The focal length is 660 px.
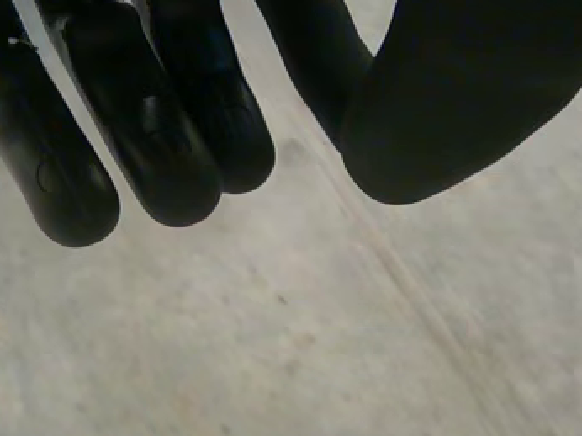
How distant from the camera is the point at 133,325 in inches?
32.56

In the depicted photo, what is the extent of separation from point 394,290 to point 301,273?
0.116m

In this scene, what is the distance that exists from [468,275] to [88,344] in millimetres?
479

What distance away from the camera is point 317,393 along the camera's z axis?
75.7cm

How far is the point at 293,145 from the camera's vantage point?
93.5cm

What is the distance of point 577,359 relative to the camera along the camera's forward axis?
740 mm

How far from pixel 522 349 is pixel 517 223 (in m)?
0.162

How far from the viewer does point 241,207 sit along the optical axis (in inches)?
35.22

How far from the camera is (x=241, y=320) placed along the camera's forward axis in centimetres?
81.3

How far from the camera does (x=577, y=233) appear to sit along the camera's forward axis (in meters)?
0.813

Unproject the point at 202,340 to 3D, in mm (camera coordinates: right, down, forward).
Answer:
(-109, 151, 807)

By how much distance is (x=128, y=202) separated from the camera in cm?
92.2

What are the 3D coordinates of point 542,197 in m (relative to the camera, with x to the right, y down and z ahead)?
(0.313, -0.025, 0.843)

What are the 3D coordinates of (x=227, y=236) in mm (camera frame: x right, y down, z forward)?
(-85, 25, 875)

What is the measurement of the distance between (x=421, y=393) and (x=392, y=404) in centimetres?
3.5

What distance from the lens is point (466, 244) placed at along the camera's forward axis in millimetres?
825

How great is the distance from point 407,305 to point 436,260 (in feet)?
0.229

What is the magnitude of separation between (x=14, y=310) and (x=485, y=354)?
1.964 ft
